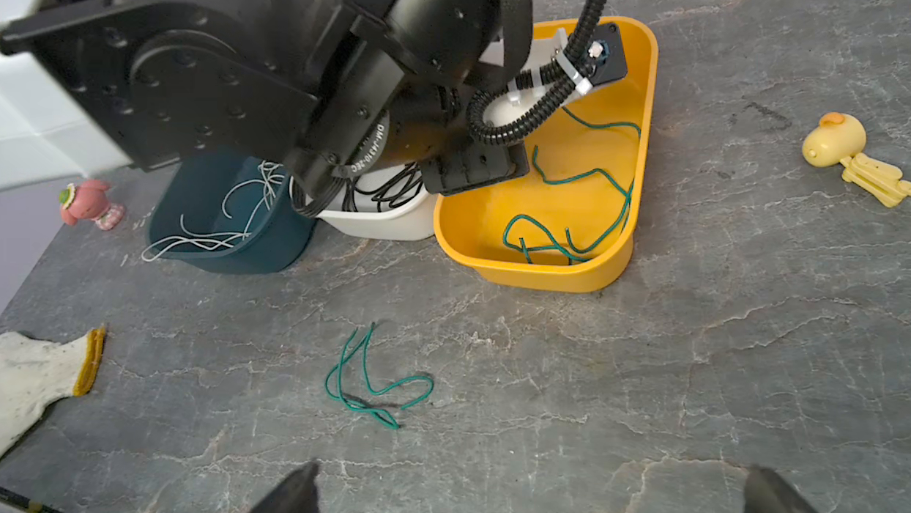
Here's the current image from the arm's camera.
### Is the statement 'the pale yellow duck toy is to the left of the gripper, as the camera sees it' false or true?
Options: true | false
false

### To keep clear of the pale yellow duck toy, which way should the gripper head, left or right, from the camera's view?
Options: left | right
left

